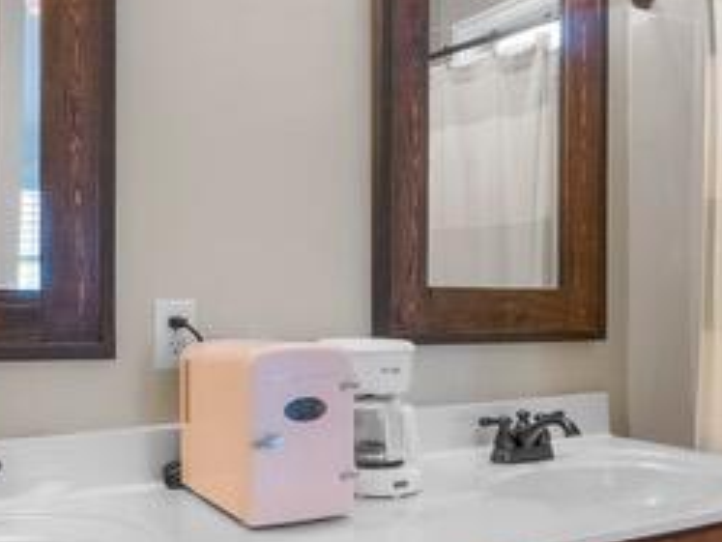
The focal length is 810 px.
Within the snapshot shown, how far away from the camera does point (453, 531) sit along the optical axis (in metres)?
1.10

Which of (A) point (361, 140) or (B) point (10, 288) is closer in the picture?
(B) point (10, 288)

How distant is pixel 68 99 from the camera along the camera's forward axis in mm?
1242

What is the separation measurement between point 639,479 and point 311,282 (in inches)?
29.3

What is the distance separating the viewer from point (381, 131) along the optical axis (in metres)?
1.58

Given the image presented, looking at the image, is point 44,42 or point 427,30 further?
point 427,30

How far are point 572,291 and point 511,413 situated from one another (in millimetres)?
322

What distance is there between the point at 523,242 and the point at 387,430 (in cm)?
67

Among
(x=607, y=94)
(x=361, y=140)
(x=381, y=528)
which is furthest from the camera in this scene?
(x=607, y=94)

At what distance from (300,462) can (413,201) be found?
0.68m

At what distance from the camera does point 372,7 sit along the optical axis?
5.23 ft

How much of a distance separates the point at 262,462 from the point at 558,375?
3.19 ft

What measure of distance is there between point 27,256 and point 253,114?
481 mm

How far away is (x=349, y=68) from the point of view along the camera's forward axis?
5.15 feet

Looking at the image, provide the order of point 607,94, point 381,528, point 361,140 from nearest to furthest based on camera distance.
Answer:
point 381,528, point 361,140, point 607,94

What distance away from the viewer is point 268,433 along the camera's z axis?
1.07 metres

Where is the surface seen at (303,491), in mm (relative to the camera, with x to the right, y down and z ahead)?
(-85, 305, 1093)

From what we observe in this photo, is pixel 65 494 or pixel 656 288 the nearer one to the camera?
pixel 65 494

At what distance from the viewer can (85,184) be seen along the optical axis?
4.11 feet

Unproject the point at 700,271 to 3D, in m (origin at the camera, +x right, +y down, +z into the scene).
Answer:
(0.71, 0.01, 1.89)

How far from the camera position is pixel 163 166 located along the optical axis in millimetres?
1348

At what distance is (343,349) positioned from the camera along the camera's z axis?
1.23 m

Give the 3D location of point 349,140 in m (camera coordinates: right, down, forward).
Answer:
(-0.03, -0.24, 1.57)
